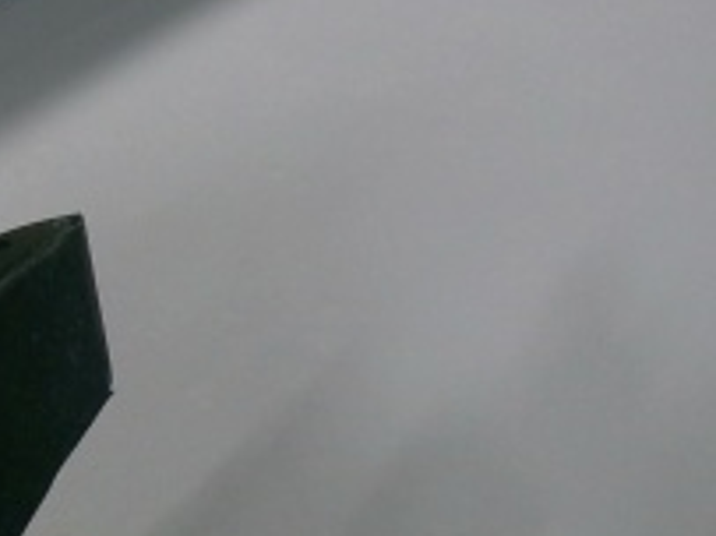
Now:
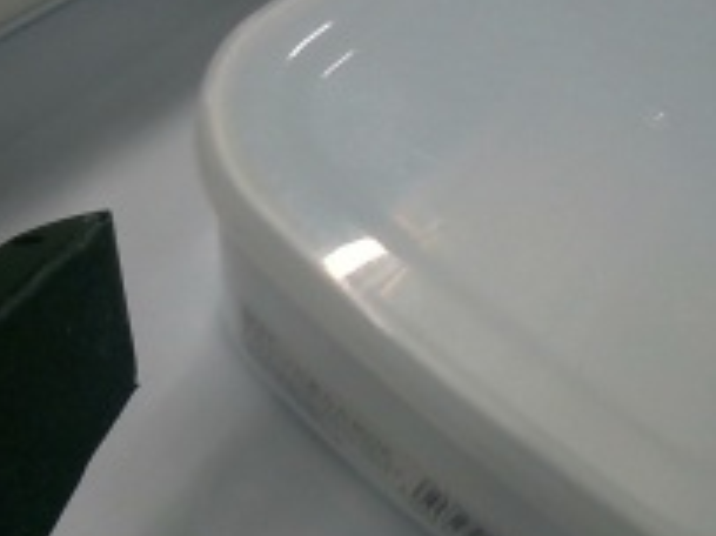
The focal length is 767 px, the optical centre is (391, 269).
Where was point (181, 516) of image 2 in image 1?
[408, 161]
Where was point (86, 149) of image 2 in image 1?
out of view
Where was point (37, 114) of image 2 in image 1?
out of view
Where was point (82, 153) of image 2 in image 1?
out of view
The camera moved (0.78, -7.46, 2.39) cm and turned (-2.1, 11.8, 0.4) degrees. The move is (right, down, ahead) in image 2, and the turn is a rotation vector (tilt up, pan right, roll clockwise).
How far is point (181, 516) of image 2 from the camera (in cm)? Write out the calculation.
Same point in image 1: (408, 161)
Lens distortion: small
With the camera's turn undone = (408, 161) rotated by (2.1, -11.8, -0.4) degrees = (247, 130)
Disparity in y = 130 - 516 = -386 px
Pixels from centre = 130 - 269 = -139 px
Depth = (focal length × move down - pixels from centre × move ahead) / disparity = (767 × (-7.46) - (-139) × 2.39) / (-386) = (-5721.82 - (-332.21)) / (-386) = -5389.61 / (-386) = 14.0 cm
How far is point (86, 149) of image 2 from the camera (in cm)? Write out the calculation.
Same point in image 1: out of view, so can't triangulate
Estimated depth ≈ 17.4 cm
